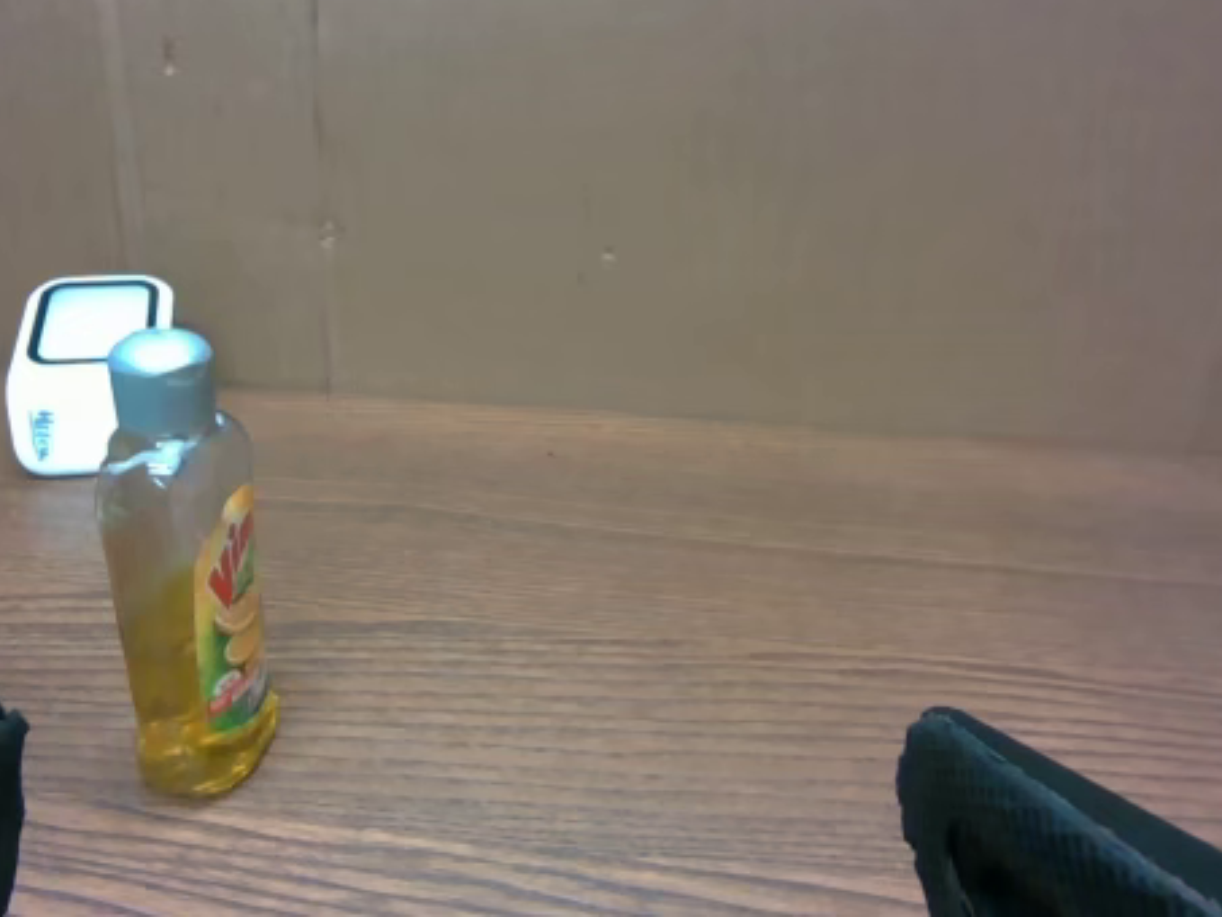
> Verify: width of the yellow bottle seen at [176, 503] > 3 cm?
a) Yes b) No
a) Yes
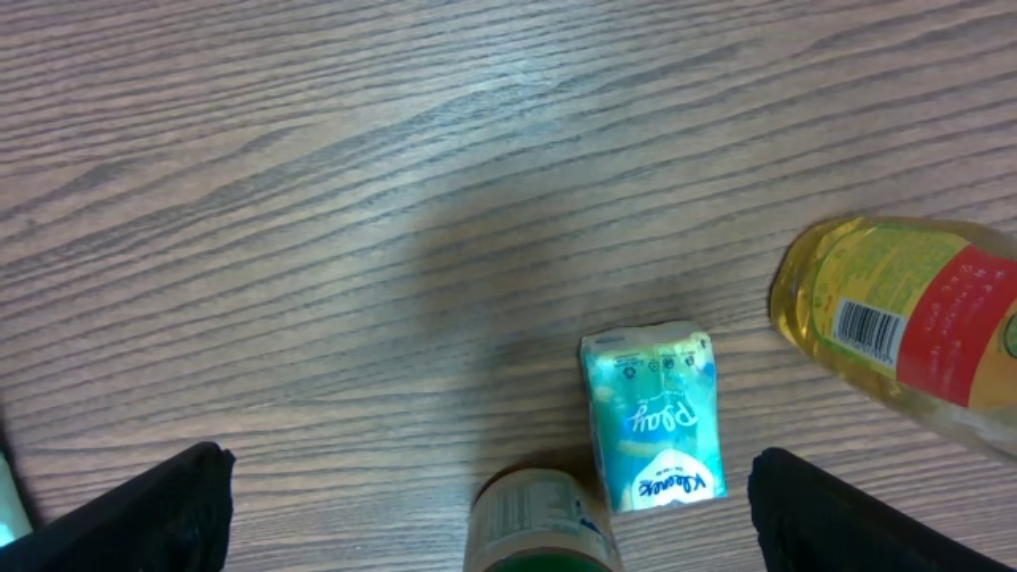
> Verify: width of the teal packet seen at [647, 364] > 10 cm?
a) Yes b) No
b) No
